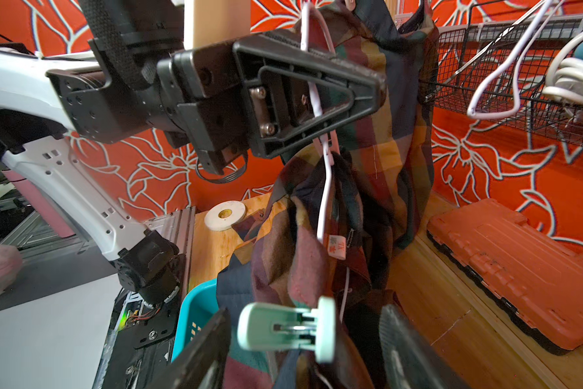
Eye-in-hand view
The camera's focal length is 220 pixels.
How far away along the pointing direction is the teal basket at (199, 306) from the gripper fingertips? Answer: 178 mm
How far away along the pointing direction is the plaid shirt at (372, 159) from the gripper fingertips? Answer: 331 mm
Is the teal basket left or right of the robot hand? Answer: Left
